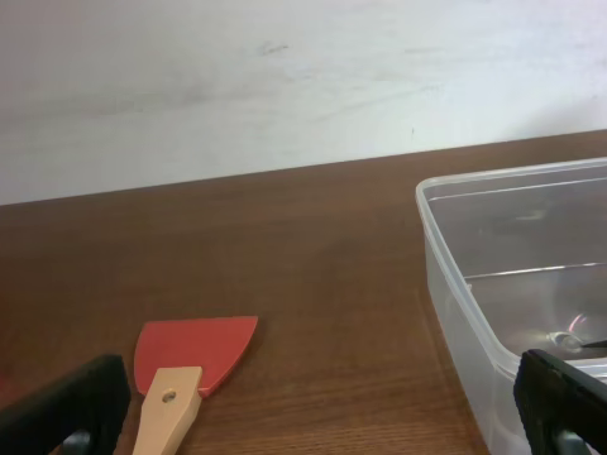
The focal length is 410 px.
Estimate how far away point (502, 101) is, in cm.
58.4
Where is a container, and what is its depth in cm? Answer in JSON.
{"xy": [553, 235], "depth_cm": 34.6}
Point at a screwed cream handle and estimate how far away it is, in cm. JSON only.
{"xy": [173, 398], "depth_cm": 27.8}
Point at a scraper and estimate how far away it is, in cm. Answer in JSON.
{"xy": [190, 351], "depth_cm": 31.0}
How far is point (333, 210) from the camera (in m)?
0.50
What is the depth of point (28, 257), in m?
0.49
